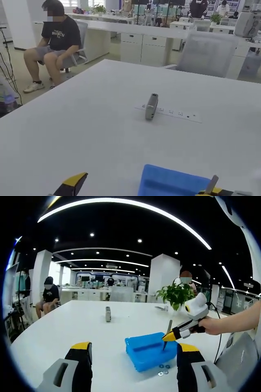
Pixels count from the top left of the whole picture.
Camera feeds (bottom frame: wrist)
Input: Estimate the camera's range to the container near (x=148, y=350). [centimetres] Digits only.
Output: 28.2
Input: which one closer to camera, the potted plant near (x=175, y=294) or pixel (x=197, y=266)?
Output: potted plant near (x=175, y=294)
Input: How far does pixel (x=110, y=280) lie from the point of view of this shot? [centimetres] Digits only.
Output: 479.3
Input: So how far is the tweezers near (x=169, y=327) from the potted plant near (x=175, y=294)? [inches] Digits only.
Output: 19.8
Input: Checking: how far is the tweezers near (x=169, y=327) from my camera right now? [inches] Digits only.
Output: 10.7
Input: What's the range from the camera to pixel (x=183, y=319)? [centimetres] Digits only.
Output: 66.0
